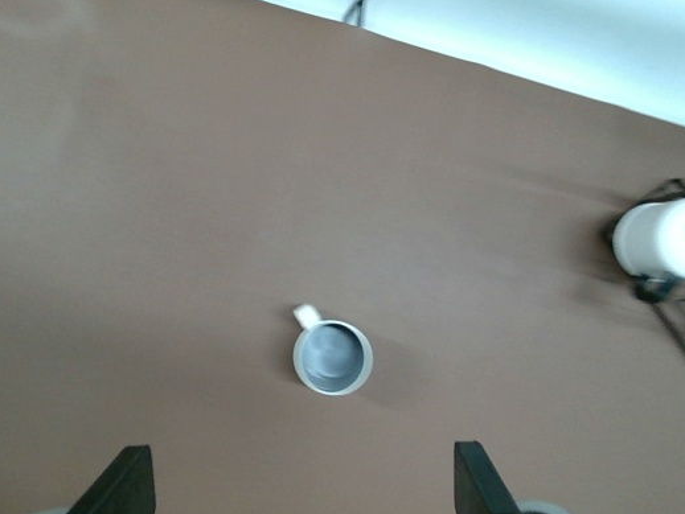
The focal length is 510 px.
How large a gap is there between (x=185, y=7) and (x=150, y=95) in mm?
132

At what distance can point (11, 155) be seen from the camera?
67.1 cm

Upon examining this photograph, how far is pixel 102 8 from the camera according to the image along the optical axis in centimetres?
69.1

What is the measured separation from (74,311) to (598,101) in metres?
0.748

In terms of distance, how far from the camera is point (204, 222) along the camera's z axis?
26.30 inches

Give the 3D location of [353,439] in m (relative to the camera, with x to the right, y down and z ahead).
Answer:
(0.014, 0.233, 0.648)

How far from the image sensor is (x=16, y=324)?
0.652m

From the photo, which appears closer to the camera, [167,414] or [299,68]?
[167,414]

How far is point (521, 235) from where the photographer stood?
2.213ft

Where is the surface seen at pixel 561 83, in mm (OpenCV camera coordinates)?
(297, -235, 696)

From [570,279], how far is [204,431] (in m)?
0.513

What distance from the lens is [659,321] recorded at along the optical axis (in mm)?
668

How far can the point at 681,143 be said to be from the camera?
690 mm

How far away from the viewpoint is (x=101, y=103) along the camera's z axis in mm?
679

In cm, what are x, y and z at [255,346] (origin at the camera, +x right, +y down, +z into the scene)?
(-11.1, 11.6, 65.6)

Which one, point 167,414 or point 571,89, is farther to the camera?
point 571,89

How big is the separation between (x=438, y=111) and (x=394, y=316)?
27.9 cm

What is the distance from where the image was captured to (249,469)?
642 millimetres

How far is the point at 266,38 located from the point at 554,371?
583mm

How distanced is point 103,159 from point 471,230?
49.4 cm
